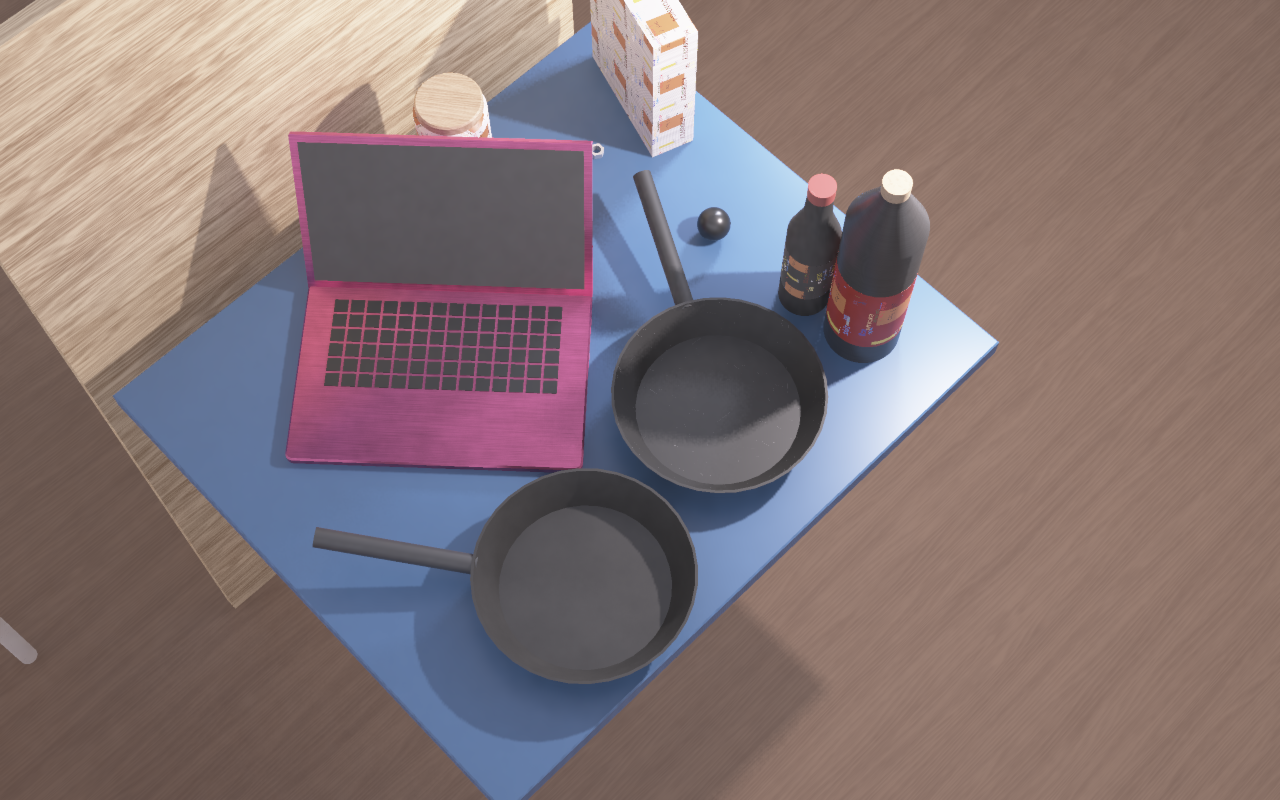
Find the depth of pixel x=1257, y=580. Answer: 2.77 meters
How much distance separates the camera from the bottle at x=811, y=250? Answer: 1.85 meters
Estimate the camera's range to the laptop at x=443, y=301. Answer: 1.98 meters
